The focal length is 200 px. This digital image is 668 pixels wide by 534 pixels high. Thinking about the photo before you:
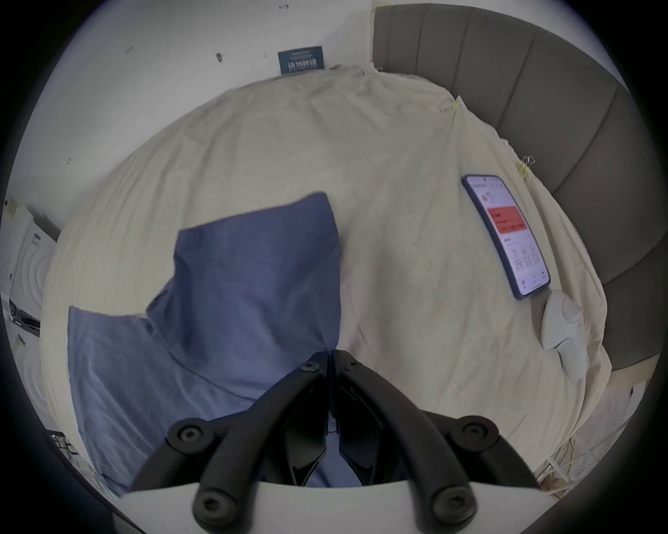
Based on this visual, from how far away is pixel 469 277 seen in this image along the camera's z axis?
0.16 meters

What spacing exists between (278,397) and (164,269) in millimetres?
222

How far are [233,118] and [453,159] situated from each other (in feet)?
1.44

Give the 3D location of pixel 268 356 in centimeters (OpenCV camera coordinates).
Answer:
(-5.3, 7.1, 14.3)

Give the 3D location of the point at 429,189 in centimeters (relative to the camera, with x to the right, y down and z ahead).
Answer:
(10.7, -8.7, 19.4)

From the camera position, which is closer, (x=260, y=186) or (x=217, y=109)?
(x=260, y=186)

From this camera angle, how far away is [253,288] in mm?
164

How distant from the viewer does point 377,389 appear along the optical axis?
6.7 centimetres

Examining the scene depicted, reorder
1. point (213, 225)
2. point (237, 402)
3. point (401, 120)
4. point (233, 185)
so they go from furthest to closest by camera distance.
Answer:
point (401, 120) > point (233, 185) > point (213, 225) > point (237, 402)

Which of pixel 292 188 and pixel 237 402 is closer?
pixel 237 402

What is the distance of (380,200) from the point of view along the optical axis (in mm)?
191

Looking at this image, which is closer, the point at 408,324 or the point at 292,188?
the point at 408,324

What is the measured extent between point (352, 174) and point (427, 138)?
5.72 inches

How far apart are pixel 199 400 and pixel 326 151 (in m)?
0.32

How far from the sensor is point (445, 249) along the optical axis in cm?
17.0

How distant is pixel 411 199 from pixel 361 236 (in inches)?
2.87

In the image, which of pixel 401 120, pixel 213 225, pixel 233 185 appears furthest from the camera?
pixel 401 120

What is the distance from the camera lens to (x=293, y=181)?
21.1 centimetres

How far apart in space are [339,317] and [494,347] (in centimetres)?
15.1

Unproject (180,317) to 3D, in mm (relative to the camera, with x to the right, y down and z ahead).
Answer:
(-155, 50, 156)

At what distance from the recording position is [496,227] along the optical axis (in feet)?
0.56

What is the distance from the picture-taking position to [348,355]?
0.321 ft

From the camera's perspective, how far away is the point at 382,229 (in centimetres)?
17.9
